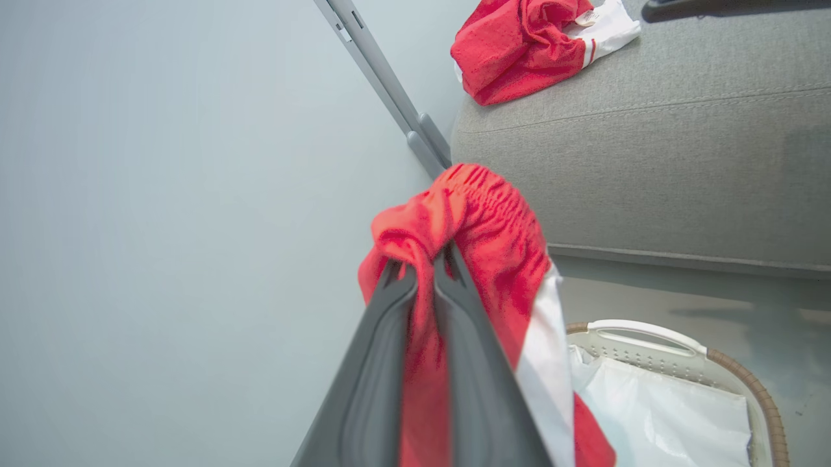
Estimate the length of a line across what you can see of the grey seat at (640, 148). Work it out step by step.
Real size ≈ 29.1 cm
Endpoints: (640, 36), (640, 261)
Apparent size = 261 − 36 = 225 px
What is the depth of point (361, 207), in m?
0.644
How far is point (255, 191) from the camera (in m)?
0.482
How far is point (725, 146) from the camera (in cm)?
28.7
